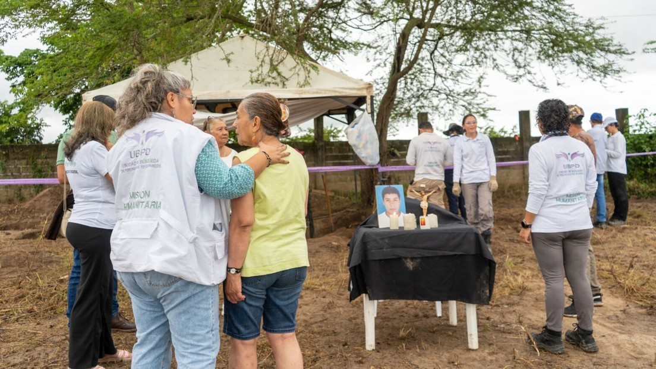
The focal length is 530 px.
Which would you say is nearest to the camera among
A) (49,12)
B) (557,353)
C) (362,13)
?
(557,353)

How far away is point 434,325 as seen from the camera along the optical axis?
14.5ft

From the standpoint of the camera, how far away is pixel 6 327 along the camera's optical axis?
4449 mm

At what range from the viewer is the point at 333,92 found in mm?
7605

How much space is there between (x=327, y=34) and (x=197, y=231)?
26.8 feet

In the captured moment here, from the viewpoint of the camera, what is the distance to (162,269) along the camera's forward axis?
2.01m

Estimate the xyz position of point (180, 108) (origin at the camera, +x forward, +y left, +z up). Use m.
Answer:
(2.25, 0.62, 0.32)

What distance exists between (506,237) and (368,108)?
3.18 metres

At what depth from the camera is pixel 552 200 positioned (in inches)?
144

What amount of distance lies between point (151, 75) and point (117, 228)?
2.12 feet

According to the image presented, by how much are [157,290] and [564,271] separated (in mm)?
2855

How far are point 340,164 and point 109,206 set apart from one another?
9.00 meters

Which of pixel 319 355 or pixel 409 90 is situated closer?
pixel 319 355

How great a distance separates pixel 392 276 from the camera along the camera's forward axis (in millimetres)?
3822

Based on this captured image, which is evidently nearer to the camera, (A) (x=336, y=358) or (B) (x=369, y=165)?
(A) (x=336, y=358)

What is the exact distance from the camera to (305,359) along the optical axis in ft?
12.4

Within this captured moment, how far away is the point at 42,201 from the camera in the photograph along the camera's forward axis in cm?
1065

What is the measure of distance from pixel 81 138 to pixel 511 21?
25.9ft

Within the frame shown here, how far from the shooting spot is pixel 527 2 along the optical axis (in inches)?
357

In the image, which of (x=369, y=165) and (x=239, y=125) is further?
(x=369, y=165)

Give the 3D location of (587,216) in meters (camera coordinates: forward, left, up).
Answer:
(3.70, -1.81, -0.22)

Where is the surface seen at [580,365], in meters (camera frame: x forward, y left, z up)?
(3.56, -1.69, -1.21)

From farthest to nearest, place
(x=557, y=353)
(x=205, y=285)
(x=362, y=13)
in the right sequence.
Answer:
(x=362, y=13)
(x=557, y=353)
(x=205, y=285)
